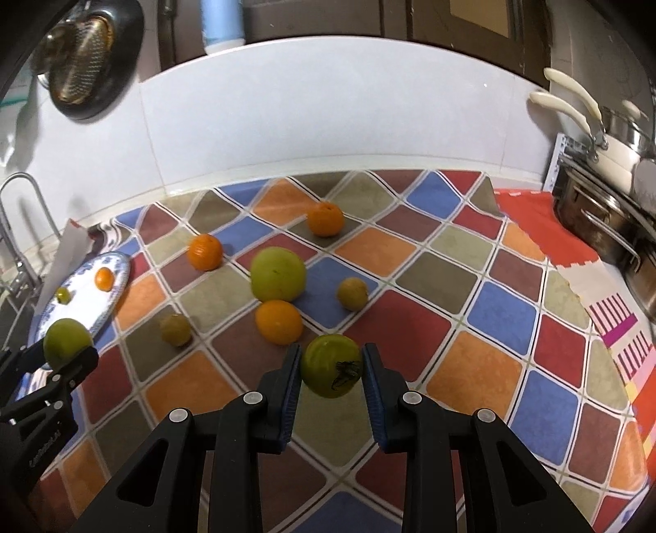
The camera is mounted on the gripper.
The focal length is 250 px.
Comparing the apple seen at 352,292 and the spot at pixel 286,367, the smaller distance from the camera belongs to the spot at pixel 286,367.
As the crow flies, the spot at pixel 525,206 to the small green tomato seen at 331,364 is 46.3 centimetres.
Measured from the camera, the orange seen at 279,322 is 17.8 centimetres away.
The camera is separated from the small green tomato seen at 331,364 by 10.0 centimetres.
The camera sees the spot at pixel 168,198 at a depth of 32.4 centimetres.
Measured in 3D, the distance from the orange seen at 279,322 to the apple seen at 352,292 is 6.3 centimetres.
